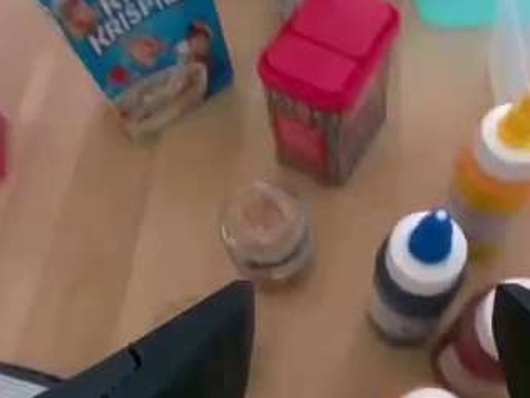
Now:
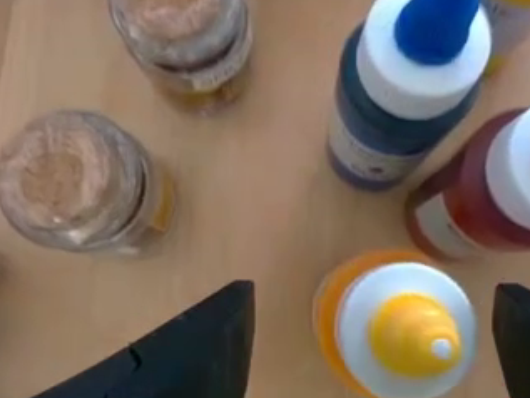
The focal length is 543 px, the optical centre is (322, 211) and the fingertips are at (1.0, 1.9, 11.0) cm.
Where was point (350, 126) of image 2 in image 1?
[384, 301]
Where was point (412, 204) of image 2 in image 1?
[435, 354]
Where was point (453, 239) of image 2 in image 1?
[465, 379]
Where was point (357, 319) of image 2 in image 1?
out of view
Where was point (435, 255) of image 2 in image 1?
[454, 391]
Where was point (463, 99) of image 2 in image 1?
[457, 281]
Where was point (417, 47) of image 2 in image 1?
[421, 254]
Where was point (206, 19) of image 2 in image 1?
[284, 233]
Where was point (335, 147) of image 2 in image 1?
[374, 315]
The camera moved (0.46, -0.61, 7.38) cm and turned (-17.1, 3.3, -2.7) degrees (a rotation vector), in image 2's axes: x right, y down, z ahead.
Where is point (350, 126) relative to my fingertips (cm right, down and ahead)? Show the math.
In image 1: (384, 301)
Lens distortion: small
With the camera's turn undone = (384, 301) rotated by (17.1, -3.3, 2.7) degrees = (352, 140)
Parallax in y = 140 - 126 = 14 px
Pixels from centre = 140 - 211 = -71 px
Depth = (focal length · move down - pixels from centre · move ahead) / parallax = (543 · (-0.61) - (-71) · 7.38) / 14 = (-331.23 - (-523.98)) / 14 = 192.75 / 14 = 13.8 cm
Right of the camera = (x - centre x) · depth / focal length = (350 - 322) · 13.8 / 543 = 0.7 cm
Down from the camera = (y - centre y) · depth / focal length = (126 - 211) · 13.8 / 543 = -2.2 cm
Offset = (right, down, depth) - fingertips = (0.7, -2.2, 13.8) - (1.0, 1.9, 11.0) = (-0.3, -4.1, 2.8) cm
If I closed now, would that point be between the fingertips? no
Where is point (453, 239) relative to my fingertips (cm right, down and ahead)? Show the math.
In image 1: (465, 379)
Lens distortion: small
With the camera's turn undone = (465, 379) rotated by (17.1, -3.3, 2.7) degrees = (422, 216)
Parallax in x = 422 - 453 = -31 px
Pixels from centre = 422 - 322 = 100 px
Depth = (focal length · move right - pixels from centre · move ahead) / parallax = (543 · 0.46 - 100 · 7.38) / (-31) = (249.78 - 738) / (-31) = -488.22 / (-31) = 15.7 cm
Right of the camera = (x - centre x) · depth / focal length = (453 - 322) · 15.7 / 543 = 3.8 cm
Down from the camera = (y - centre y) · depth / focal length = (239 - 211) · 15.7 / 543 = 0.8 cm
Offset = (right, down, depth) - fingertips = (3.8, 0.8, 15.7) - (1.0, 1.9, 11.0) = (2.8, -1.1, 4.7) cm
If I closed now, would that point be between the fingertips? no
